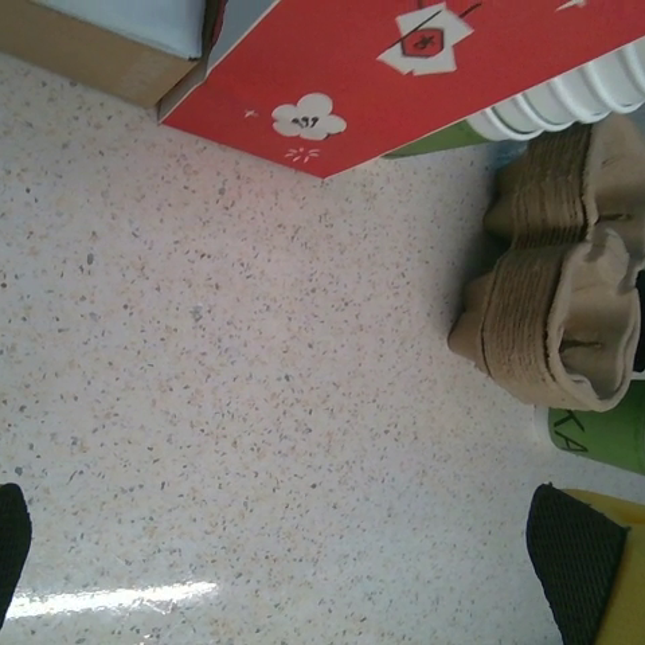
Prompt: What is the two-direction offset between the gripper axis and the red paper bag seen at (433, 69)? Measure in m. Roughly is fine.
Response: right by 0.06 m; up by 0.07 m

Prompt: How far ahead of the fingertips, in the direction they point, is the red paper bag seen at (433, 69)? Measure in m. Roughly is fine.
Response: 0.16 m

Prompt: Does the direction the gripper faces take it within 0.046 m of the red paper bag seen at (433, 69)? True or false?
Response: false

